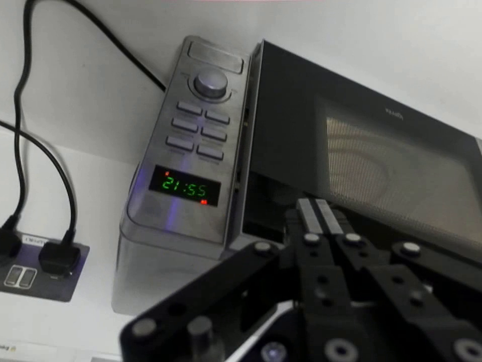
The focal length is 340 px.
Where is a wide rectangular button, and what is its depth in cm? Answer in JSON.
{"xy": [172, 141], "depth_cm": 28.9}
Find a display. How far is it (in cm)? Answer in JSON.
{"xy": [172, 182], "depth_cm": 27.1}
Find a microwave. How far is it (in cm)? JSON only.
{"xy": [333, 144], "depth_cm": 33.4}
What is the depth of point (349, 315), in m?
0.08
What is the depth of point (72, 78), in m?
0.47
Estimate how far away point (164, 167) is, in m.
0.28
